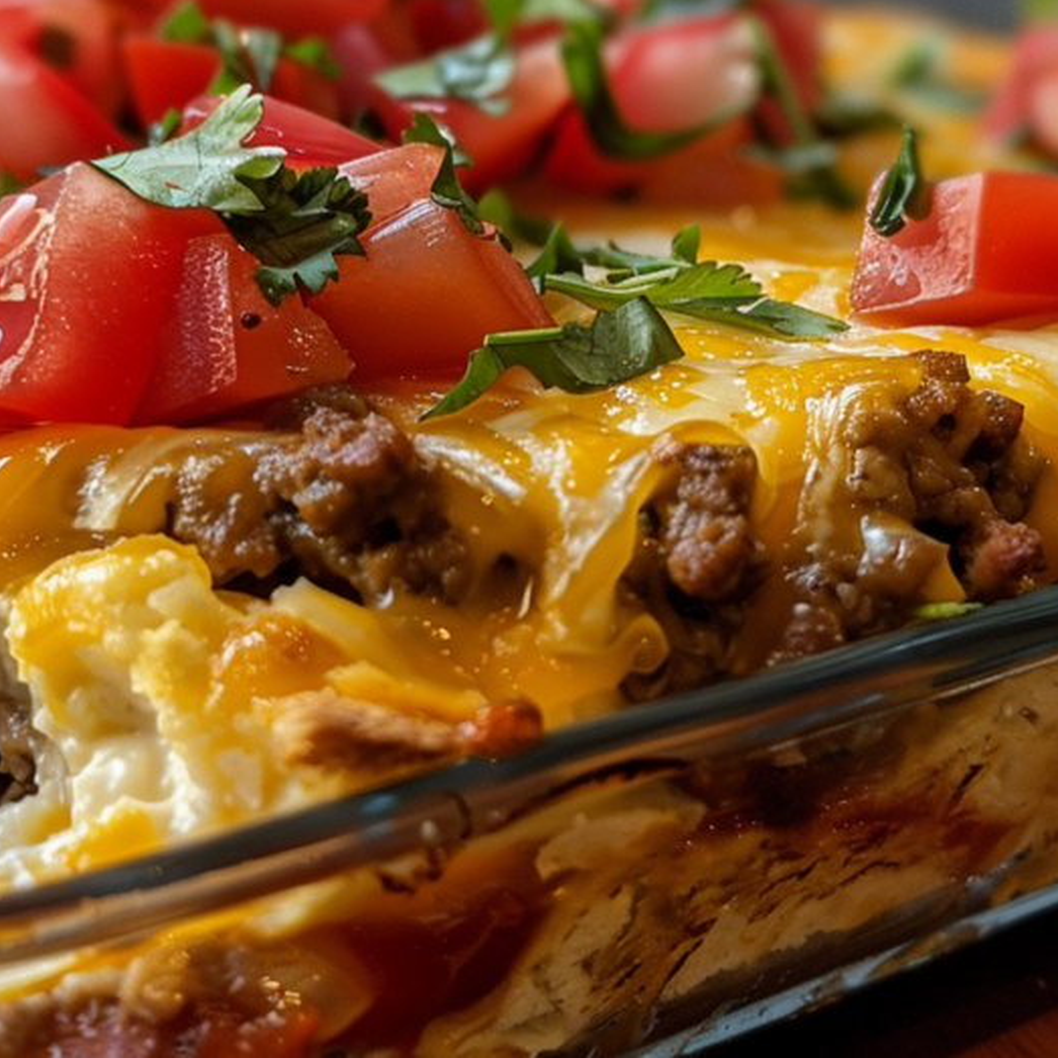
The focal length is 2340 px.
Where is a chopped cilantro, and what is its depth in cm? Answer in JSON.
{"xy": [672, 284], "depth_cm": 16.9}
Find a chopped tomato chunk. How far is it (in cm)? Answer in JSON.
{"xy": [1000, 253], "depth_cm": 17.4}
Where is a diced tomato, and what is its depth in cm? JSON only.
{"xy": [45, 306], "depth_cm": 15.2}
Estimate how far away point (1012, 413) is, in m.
0.16
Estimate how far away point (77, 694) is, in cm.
14.5
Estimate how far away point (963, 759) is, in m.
0.15
